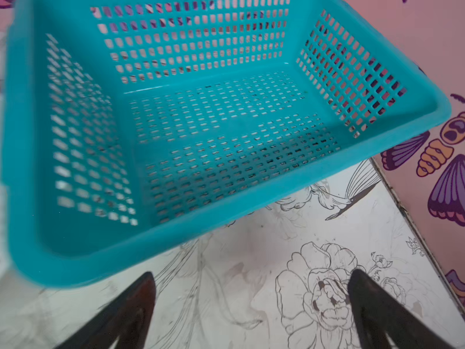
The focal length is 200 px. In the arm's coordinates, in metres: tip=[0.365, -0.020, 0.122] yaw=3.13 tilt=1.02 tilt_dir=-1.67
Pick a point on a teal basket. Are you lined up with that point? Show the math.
Teal basket: at (182, 110)
Where the gripper would land if it went straight down: (236, 292)
Error right in the picture ≈ -0.086 m
Error up in the picture ≈ 0.201 m
Picture right, in the arm's axes = (cos(yaw), sin(yaw)) = (cos(3.13), sin(3.13)) = (-1.000, 0.012)
Picture up, in the arm's axes = (-sin(yaw), cos(yaw)) = (-0.012, -1.000)
Move = error right · picture right + error up · picture up = -0.086 · (-1.000, 0.012) + 0.201 · (-0.012, -1.000) = (0.084, -0.202) m
New position = tip + move = (0.365, -0.020) + (0.084, -0.202) = (0.449, -0.222) m
Length of the move = √(0.084² + (-0.202)²) = 0.219 m
Lined up (within 0.02 m)? 0.219 ≥ 0.02, so no
